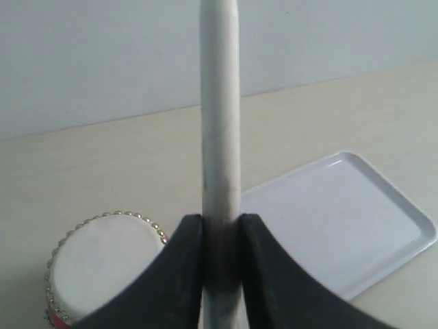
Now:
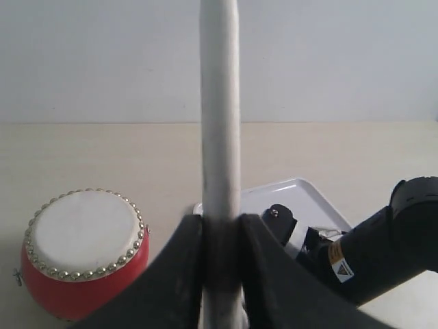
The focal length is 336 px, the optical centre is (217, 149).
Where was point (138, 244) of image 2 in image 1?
hidden
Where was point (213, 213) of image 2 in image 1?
moved
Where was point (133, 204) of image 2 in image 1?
[155, 225]
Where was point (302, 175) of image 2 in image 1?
[347, 147]
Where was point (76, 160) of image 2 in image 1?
[98, 166]
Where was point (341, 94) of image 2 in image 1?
[386, 39]
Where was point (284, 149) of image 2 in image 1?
[323, 117]
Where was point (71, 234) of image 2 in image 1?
[91, 273]
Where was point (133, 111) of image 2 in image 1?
[150, 101]
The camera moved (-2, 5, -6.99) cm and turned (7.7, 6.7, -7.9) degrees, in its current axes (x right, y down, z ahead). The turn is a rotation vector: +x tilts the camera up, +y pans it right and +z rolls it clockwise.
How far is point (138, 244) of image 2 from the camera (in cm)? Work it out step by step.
In image 1: hidden, so can't triangulate
Depth ≈ 37.6 cm
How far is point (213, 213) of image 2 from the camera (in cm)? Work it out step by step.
In image 1: it moved, so can't triangulate
Depth ≈ 11.2 cm
